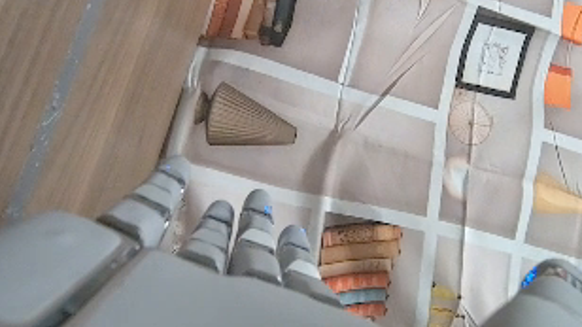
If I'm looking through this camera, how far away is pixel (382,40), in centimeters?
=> 59.4cm
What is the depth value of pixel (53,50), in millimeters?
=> 246mm
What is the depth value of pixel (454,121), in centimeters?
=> 59.2cm
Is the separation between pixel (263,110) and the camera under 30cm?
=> no
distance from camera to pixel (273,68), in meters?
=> 0.562m
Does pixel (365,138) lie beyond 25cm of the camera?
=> yes
